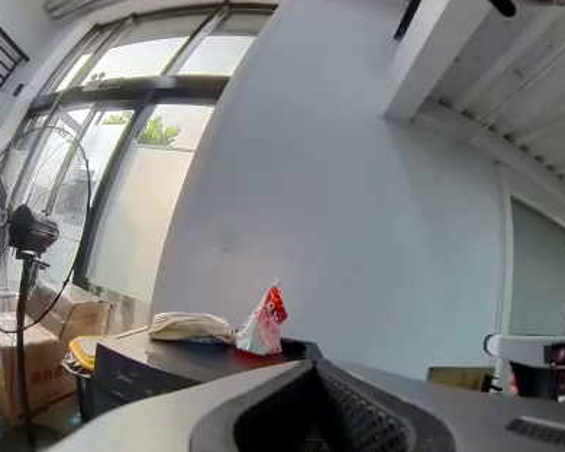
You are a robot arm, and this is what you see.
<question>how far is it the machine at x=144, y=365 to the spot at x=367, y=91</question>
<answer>That's roughly 198.7 cm.</answer>
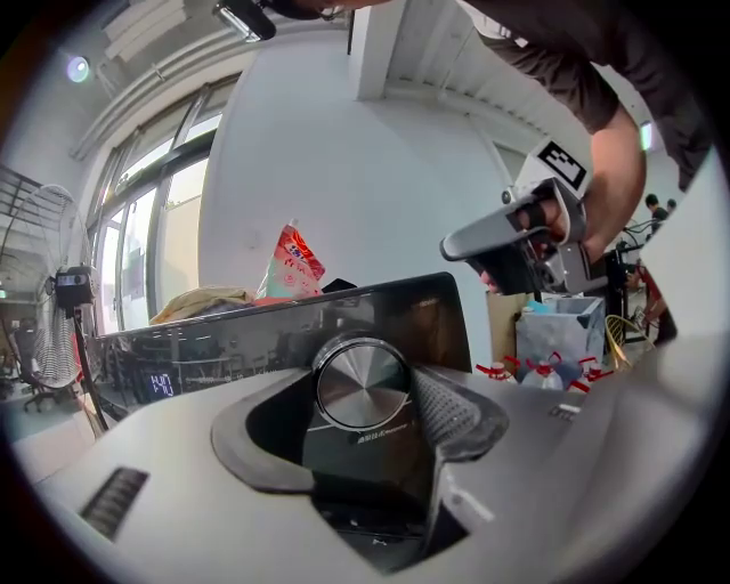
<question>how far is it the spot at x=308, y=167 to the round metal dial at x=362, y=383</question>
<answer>That's roughly 117.1 cm.</answer>
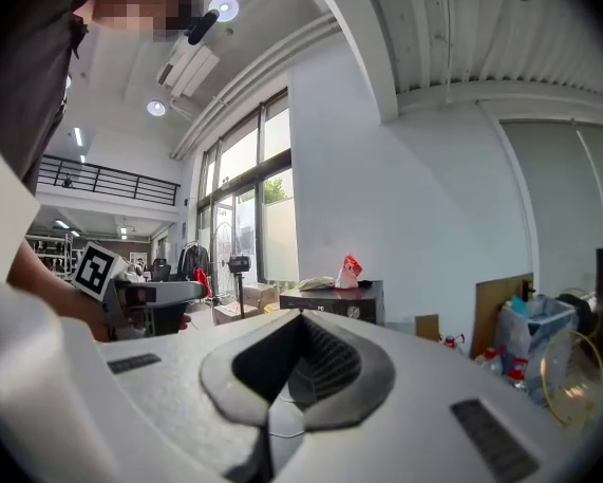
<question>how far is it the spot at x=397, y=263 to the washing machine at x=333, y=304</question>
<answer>That's roughly 84.9 cm.</answer>
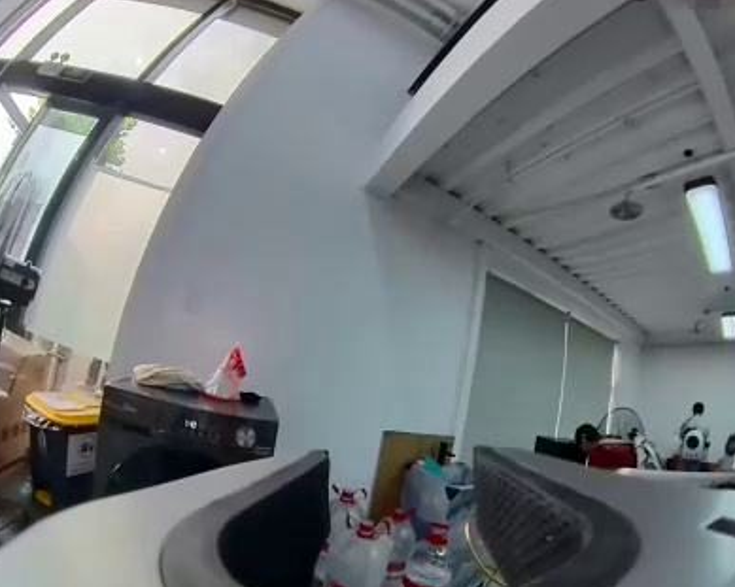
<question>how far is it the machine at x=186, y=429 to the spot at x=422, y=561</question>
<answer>That's roughly 127.7 cm.</answer>
